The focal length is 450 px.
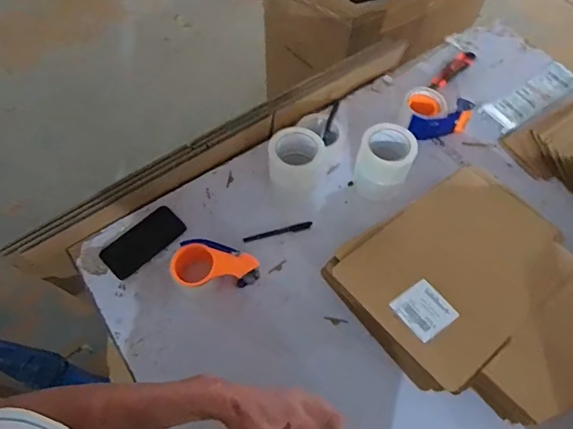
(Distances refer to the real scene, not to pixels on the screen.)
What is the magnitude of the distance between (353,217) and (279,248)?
0.171 meters

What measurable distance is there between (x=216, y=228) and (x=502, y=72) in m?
0.830

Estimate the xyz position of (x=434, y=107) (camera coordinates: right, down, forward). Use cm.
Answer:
(33.6, -24.2, 102.2)

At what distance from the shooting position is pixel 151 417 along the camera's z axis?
1.540 ft

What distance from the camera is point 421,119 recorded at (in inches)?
40.45

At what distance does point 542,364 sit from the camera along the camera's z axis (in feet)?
2.243

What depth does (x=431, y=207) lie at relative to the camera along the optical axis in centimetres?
83.0

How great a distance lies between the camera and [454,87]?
3.742ft

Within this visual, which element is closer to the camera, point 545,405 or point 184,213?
point 545,405

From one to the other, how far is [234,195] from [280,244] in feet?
0.494

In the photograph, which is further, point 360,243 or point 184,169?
point 184,169

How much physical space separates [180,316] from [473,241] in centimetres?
54.2

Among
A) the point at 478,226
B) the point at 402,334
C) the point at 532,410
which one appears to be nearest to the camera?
the point at 532,410

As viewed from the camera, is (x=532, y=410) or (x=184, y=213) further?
(x=184, y=213)

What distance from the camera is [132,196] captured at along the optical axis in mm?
929

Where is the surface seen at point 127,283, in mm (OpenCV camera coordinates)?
(-306, 133, 868)

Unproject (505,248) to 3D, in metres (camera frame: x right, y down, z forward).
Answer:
(0.378, 0.058, 0.780)

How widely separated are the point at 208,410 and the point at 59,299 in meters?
1.576

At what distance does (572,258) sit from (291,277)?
19.97 inches

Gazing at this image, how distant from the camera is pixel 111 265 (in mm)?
885

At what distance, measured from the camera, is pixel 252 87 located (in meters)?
2.778

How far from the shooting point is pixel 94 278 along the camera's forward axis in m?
0.872

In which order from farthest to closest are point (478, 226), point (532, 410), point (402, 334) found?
1. point (478, 226)
2. point (402, 334)
3. point (532, 410)
